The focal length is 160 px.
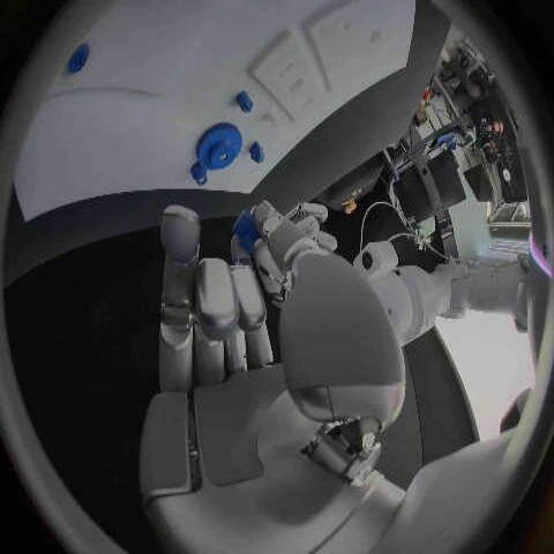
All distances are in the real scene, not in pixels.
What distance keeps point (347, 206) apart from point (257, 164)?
2116 mm

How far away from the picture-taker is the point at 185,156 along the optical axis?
0.153m

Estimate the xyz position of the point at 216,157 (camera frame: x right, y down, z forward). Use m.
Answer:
(-0.070, -0.118, 0.164)

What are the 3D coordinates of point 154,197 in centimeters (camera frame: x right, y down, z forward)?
(-17.8, -9.5, 18.2)

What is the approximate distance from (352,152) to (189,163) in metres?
0.474

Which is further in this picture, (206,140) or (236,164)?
(236,164)

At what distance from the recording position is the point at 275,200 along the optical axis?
48.4 cm

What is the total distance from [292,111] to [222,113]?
10.1 cm

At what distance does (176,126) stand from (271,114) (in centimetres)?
12.3

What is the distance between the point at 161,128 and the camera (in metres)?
0.102

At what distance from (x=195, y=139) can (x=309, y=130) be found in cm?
20.1

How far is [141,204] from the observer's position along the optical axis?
17.2cm

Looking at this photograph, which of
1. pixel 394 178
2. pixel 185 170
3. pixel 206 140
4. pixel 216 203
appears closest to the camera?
pixel 206 140

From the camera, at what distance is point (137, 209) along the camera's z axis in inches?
6.85

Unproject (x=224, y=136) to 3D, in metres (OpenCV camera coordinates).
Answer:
(-0.057, -0.132, 0.150)

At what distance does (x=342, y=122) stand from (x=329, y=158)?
141 millimetres

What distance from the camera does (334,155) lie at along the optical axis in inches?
14.46

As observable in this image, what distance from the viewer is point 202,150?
0.151 meters

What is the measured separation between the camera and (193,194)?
23.8 centimetres

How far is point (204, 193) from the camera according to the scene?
10.07 inches

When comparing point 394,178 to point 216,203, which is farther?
point 394,178

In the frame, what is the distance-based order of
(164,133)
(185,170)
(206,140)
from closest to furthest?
(164,133) < (206,140) < (185,170)
